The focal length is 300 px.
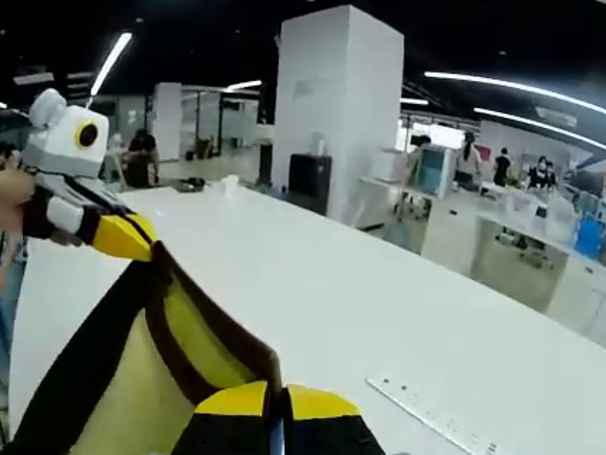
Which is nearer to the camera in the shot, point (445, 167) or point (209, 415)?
point (209, 415)

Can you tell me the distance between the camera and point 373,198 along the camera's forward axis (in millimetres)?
3307

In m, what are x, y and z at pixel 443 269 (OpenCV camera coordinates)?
(0.465, 0.130, 0.915)

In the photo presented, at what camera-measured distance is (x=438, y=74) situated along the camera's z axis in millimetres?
4209

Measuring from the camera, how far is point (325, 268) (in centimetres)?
84.9

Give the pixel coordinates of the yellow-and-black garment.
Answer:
(145, 373)

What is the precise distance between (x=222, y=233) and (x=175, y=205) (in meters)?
0.435

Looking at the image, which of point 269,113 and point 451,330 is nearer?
point 451,330

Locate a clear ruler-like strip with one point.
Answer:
(438, 420)

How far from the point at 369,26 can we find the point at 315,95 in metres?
1.004

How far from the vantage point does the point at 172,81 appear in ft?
17.357

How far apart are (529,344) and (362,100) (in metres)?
2.738

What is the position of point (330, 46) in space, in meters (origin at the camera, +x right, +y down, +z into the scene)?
(0.309, -1.829, 2.632)

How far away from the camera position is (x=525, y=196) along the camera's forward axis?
1.697 m

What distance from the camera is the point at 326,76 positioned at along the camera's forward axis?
2757 millimetres

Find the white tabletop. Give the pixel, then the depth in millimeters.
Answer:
(399, 323), 618 millimeters

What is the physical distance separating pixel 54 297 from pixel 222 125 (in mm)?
5885

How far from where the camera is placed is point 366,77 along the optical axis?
2.758 m

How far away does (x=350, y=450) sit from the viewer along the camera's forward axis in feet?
0.202

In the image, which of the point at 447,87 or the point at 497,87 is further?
the point at 447,87
